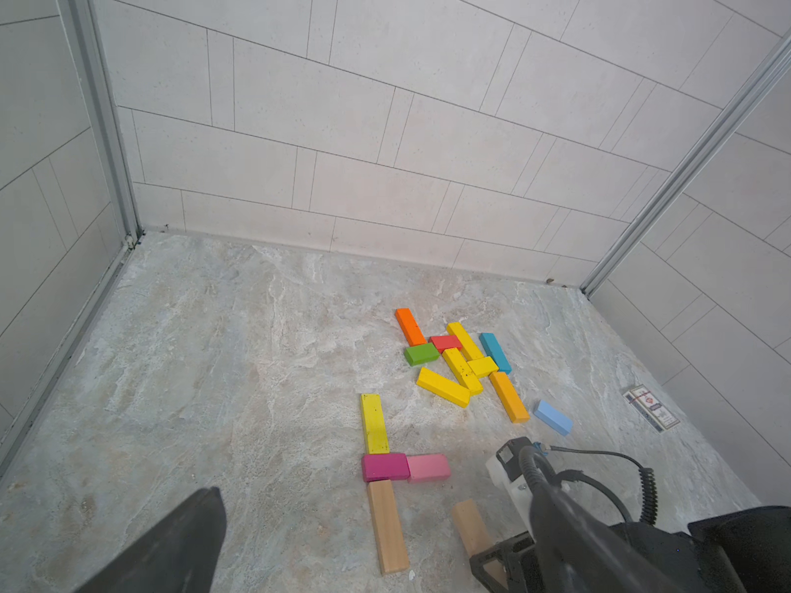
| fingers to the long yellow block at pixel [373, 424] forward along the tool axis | 0.283 m |
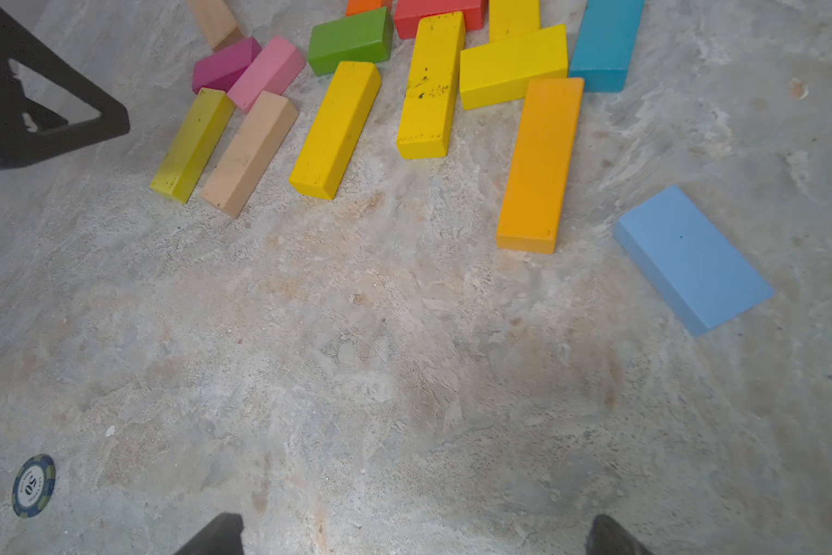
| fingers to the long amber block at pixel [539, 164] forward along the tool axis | 0.146 m |
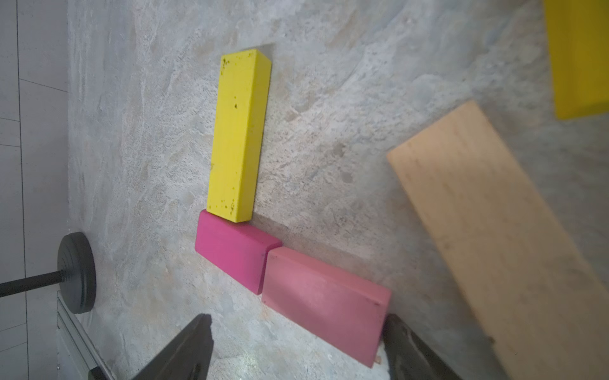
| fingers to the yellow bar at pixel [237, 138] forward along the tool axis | 0.064 m |
